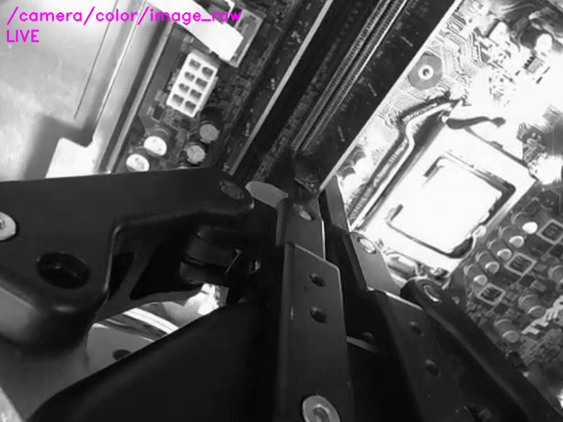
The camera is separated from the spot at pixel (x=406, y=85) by 16.7 cm.
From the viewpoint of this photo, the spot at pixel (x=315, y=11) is 13.0 cm away.
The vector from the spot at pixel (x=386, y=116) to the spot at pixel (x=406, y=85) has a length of 1.2 cm.
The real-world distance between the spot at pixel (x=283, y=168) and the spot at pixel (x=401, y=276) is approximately 7.6 cm.
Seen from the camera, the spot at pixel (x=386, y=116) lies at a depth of 17.1 cm.
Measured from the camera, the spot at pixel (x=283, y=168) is 16.5 cm away.
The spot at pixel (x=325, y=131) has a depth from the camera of 15.9 cm.
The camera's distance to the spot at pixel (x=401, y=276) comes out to 20.5 cm.
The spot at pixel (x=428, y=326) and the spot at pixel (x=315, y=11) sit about 8.6 cm from each other.
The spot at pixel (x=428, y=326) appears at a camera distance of 9.7 cm.
